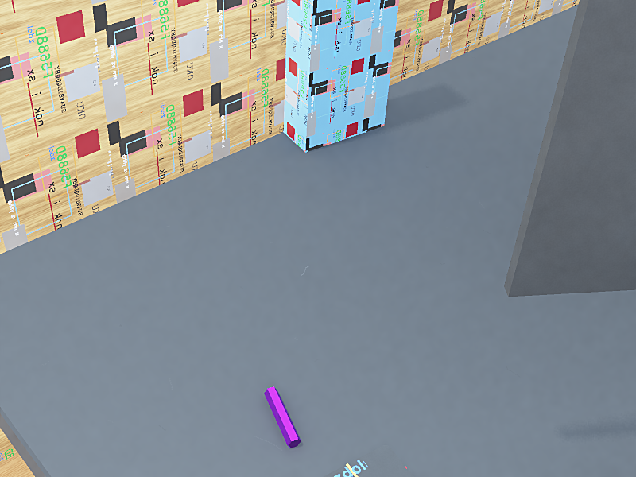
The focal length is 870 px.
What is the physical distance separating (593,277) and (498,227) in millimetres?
264

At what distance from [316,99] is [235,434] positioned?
32.6 centimetres

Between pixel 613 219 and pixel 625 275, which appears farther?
pixel 625 275

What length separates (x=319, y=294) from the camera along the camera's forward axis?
0.66 meters

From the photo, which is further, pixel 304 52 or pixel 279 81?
pixel 279 81

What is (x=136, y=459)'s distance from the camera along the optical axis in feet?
1.77

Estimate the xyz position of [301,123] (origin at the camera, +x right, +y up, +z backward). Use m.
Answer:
(-0.015, 0.103, -0.783)

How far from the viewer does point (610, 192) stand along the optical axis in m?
0.43

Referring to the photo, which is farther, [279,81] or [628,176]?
[279,81]

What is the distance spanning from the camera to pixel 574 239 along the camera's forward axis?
1.463ft

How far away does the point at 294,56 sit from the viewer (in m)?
0.75

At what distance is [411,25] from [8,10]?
0.67m

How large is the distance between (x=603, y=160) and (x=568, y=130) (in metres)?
0.03

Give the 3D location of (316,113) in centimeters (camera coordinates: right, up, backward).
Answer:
(-0.2, 11.1, -77.4)

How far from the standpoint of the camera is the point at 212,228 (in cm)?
70.9

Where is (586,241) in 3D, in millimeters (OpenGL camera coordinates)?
(138, -1, -448)

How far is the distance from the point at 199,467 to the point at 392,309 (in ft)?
0.63

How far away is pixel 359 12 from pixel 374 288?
0.24 meters

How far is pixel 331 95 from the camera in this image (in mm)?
771

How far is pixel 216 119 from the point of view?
119.1cm

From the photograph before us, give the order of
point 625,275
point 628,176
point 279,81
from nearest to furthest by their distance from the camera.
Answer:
point 628,176, point 625,275, point 279,81

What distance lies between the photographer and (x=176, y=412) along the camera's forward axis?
0.57m

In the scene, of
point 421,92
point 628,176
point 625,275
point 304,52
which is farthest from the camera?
point 421,92
